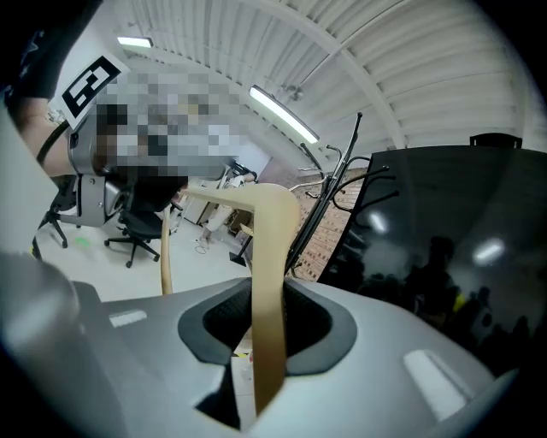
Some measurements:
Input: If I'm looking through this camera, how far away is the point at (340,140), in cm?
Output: around 173.3cm
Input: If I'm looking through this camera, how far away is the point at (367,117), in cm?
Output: around 111.6cm
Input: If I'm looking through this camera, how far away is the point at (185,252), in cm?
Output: around 166.3cm
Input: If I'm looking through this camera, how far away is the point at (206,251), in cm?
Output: around 205.6cm
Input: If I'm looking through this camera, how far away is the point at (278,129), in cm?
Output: around 224.0cm
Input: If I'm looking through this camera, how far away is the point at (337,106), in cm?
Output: around 124.3cm
